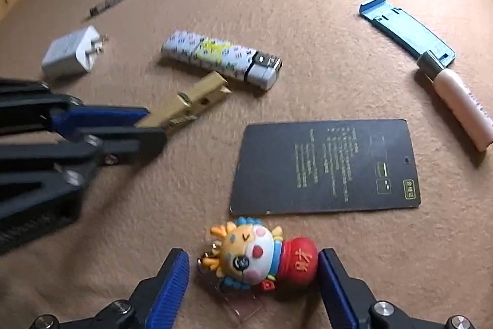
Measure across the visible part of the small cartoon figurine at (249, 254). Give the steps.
Actual span ~ 4.6 cm
Opposite edges: (213, 244), (315, 273)
Span in the image = sqrt((315 - 213)**2 + (273 - 244)**2) = 106 px
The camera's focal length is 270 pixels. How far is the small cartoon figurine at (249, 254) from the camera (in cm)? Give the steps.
Depth = focal length * actual span / span in the image = 270 * 4.6 / 106 = 11.7 cm
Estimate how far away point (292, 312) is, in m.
0.116
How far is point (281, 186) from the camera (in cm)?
13.5
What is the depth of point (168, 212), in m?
0.137
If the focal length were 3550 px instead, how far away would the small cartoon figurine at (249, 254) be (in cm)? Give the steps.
Depth = focal length * actual span / span in the image = 3550 * 4.6 / 106 = 154.1 cm
